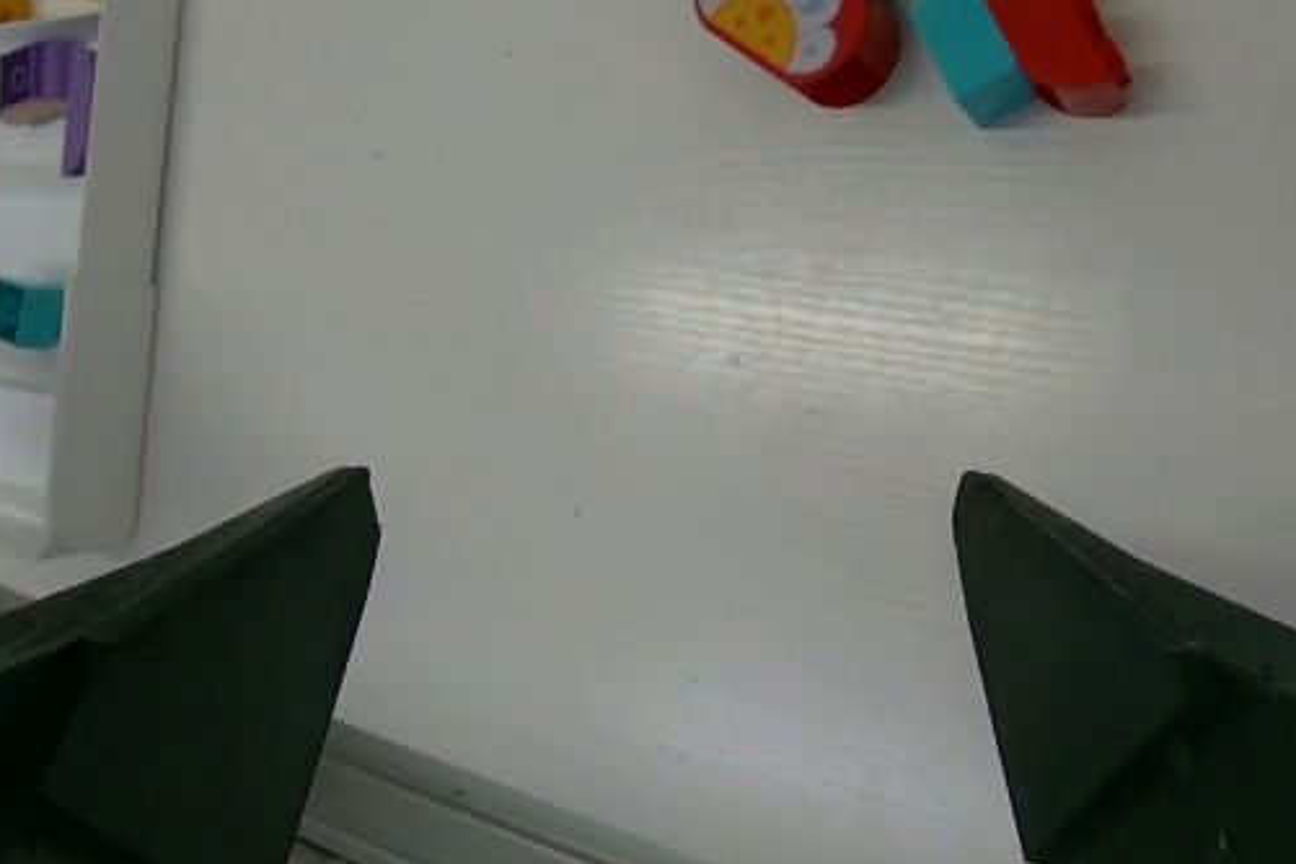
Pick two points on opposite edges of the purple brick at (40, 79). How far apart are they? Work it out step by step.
True span ≈ 4.1 cm
Edges: (38, 121), (43, 41)
Apparent span = √((43 − 38)² + (121 − 41)²) = 80 px
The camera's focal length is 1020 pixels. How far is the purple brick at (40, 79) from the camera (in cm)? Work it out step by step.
Depth = focal length × true span / apparent span = 1020 × 4.1 / 80 = 52.3 cm
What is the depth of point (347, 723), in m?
0.427
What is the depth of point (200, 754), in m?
0.099
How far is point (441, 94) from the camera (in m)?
0.412
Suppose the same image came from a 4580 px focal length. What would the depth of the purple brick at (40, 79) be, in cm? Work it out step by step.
Depth = focal length × true span / apparent span = 4580 × 4.1 / 80 = 234.7 cm
